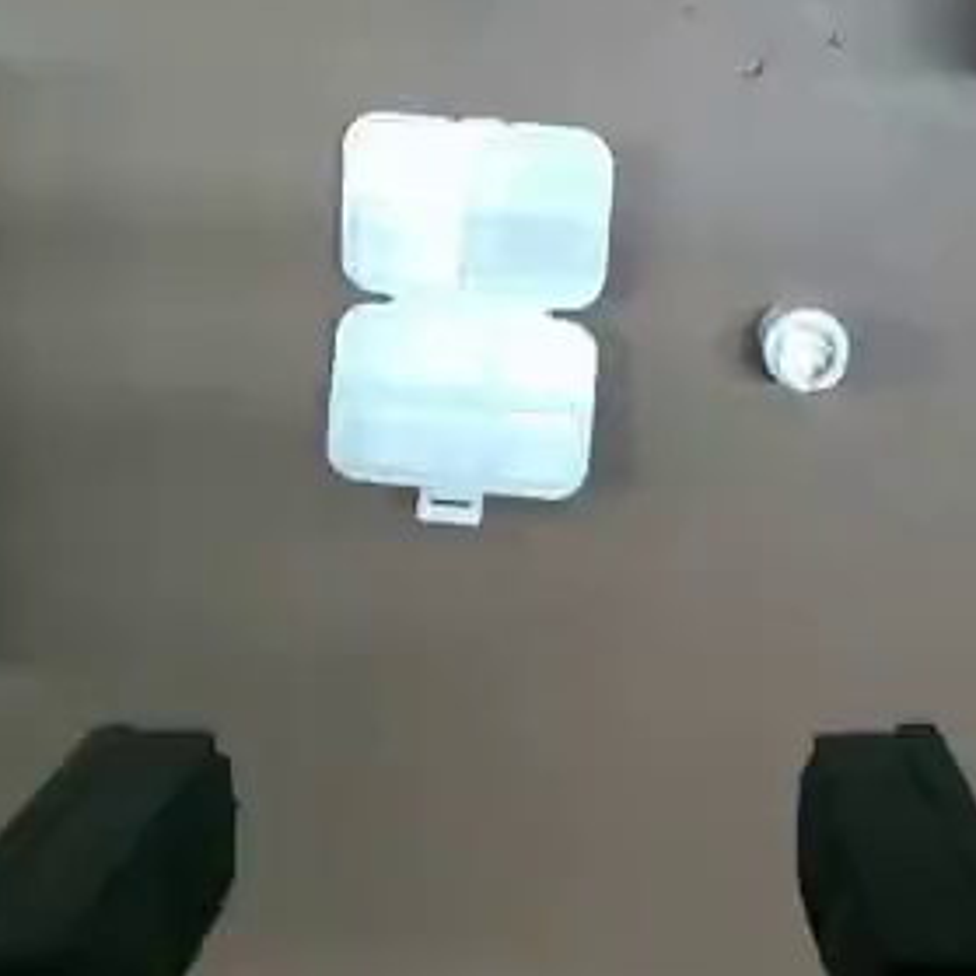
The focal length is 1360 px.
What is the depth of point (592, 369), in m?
0.566
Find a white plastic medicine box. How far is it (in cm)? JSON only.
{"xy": [474, 222], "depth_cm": 55.6}
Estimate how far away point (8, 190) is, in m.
0.575
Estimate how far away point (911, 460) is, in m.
0.585
